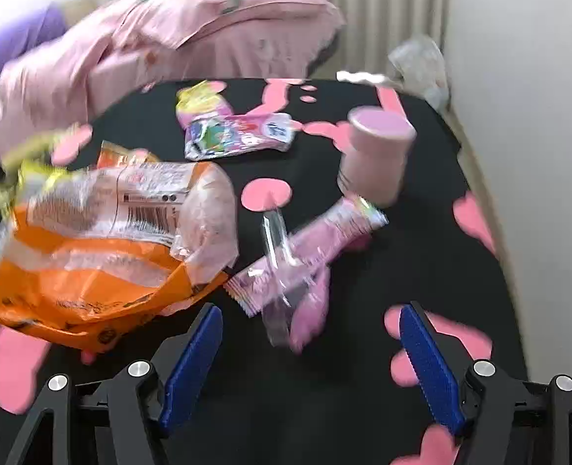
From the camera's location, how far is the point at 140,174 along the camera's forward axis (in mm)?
190

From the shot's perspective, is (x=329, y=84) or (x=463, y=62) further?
(x=463, y=62)

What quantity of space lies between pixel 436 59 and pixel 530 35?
97.2 centimetres

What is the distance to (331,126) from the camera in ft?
1.118

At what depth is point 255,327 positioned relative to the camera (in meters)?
0.173

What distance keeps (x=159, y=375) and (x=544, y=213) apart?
2.758 ft

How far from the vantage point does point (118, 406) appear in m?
0.058

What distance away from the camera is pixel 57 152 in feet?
1.082

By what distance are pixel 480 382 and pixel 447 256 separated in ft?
0.531

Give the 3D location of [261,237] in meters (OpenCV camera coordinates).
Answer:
(-0.018, 0.003, 0.222)

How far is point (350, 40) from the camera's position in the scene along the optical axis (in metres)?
1.857

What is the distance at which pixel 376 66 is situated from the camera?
194.2cm

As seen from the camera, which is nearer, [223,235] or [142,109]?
[223,235]

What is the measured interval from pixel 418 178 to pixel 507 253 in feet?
2.420

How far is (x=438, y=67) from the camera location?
4.600 feet

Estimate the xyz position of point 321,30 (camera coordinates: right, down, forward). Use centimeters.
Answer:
(12.8, -82.6, 104.9)

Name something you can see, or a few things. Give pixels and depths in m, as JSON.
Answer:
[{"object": "orange bag", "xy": [113, 254], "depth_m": 0.159}, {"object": "pink wrapper", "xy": [310, 251], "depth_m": 0.189}, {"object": "pink cup", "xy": [376, 155], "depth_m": 0.216}]

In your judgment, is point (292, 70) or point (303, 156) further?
point (292, 70)
